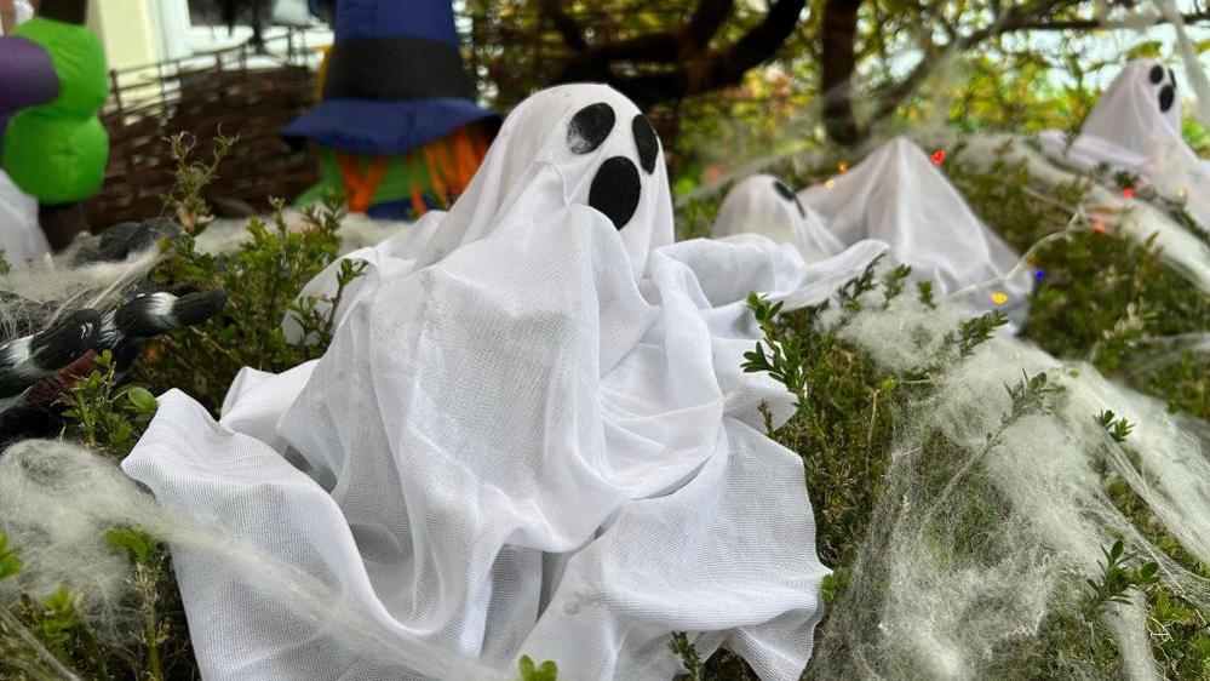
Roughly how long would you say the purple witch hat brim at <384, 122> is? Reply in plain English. It's 41 centimeters long.
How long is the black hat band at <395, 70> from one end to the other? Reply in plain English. My estimate is 26 centimeters.
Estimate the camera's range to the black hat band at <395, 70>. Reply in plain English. Looks like 320 centimeters.
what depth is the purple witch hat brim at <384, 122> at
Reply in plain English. Estimated at 316 centimeters.
